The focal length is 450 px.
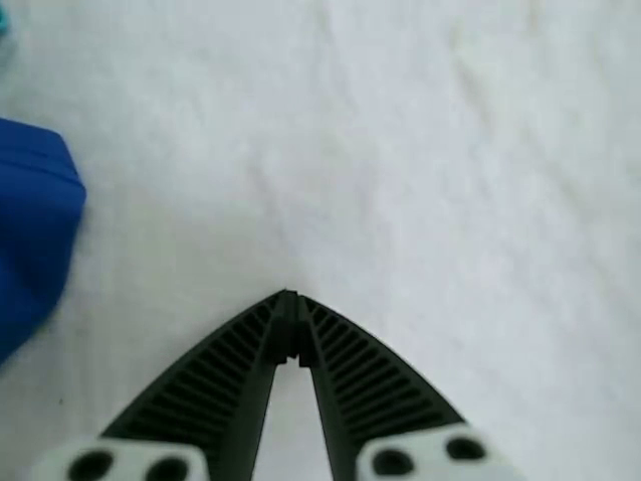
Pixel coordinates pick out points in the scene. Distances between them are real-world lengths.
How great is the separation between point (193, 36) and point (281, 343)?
7.9 cm

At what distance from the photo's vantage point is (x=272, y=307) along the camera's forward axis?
119 millimetres

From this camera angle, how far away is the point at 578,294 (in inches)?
4.74

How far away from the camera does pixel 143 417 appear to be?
0.084m

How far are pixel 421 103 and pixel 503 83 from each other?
20 mm

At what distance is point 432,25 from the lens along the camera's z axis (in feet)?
0.364

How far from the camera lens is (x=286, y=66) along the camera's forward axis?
0.373 ft

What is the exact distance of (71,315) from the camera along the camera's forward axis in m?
0.127

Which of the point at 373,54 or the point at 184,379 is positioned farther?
the point at 373,54

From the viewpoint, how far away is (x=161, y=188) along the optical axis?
0.394 feet

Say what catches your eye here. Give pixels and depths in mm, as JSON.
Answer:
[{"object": "blue shirt", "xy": [33, 230], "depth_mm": 106}]

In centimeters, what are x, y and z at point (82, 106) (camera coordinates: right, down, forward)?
(-6.1, -3.4, 11.7)

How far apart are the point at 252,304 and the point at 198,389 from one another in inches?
1.44

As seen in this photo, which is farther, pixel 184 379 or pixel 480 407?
pixel 480 407

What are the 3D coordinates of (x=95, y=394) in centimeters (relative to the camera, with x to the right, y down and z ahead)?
(-6.5, 4.4, 13.1)

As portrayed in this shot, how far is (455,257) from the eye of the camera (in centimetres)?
12.1

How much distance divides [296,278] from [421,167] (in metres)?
0.044
